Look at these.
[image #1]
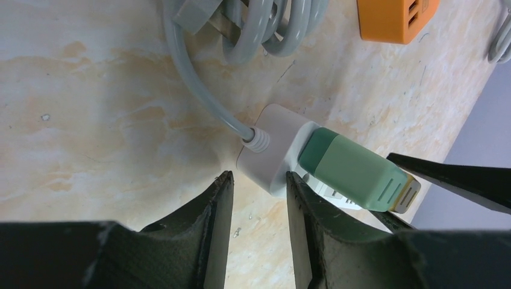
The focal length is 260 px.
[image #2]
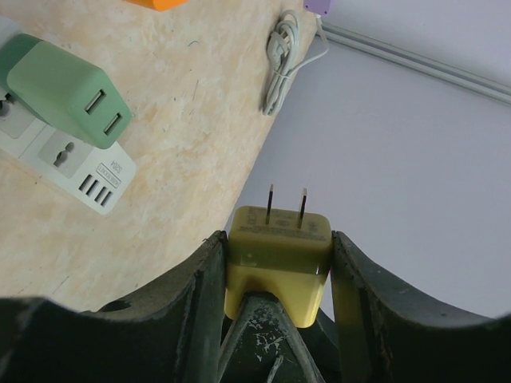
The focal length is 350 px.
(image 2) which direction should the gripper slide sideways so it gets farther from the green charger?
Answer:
right
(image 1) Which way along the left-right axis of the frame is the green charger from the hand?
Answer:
right
